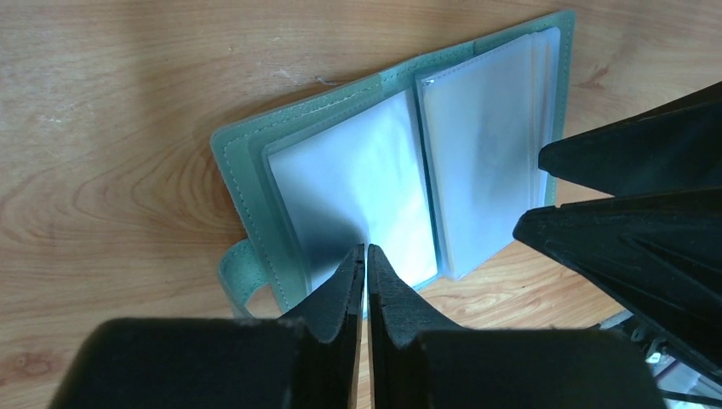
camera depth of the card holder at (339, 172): 0.13 m.
